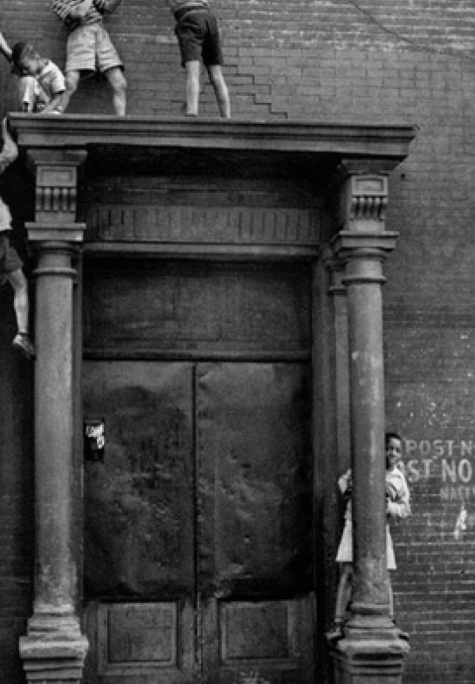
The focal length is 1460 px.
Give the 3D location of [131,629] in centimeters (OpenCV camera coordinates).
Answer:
(-76, 206, 1054)

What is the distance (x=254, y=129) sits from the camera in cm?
986

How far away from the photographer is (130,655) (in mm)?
10518

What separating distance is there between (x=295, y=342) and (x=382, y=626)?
7.37 feet

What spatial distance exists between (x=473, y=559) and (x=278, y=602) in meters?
1.45

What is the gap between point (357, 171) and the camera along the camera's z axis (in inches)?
396

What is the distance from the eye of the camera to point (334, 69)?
35.4 feet

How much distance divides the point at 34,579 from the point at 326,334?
2716 millimetres

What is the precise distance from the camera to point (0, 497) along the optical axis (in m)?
10.1

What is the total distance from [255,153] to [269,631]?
11.4ft

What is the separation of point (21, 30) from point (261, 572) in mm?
4293

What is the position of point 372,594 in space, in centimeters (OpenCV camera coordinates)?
(91, 171, 990)

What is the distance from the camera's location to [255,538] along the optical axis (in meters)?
10.7

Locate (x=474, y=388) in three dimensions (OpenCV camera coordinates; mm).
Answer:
(1736, 342, 10668)

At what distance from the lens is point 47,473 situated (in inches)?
383

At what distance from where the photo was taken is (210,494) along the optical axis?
1071cm

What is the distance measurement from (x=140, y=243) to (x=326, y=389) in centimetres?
171

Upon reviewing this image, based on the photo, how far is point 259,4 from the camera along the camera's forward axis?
35.3ft
